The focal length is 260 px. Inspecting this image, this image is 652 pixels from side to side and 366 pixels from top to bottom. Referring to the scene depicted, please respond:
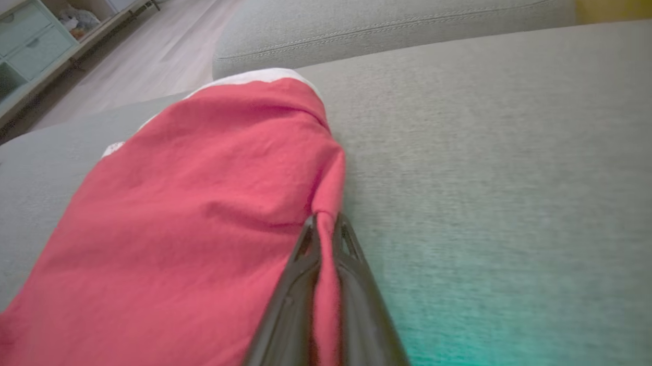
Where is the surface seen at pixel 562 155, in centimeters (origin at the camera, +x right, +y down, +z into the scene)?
(11.3, -1.3, 12.1)

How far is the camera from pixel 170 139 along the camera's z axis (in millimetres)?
131

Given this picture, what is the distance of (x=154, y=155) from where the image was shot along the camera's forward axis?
0.421 feet

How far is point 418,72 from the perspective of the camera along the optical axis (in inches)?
7.79

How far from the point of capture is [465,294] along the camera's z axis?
93 millimetres

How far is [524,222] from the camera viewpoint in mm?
105

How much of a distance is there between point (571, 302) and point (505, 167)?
6.3cm

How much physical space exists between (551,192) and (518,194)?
13 millimetres

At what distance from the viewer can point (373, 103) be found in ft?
0.59

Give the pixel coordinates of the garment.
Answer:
[198,202]

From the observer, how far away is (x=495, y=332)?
0.275 ft

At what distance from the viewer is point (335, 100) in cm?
19.4

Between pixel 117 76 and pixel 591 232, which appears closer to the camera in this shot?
pixel 591 232

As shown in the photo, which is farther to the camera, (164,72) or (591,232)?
(164,72)

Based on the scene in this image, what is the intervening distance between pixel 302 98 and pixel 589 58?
195 millimetres

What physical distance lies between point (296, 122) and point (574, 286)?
0.415 ft

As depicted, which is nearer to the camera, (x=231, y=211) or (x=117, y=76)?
(x=231, y=211)

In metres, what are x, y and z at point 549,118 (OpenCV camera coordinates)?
(0.120, -0.035, 0.138)
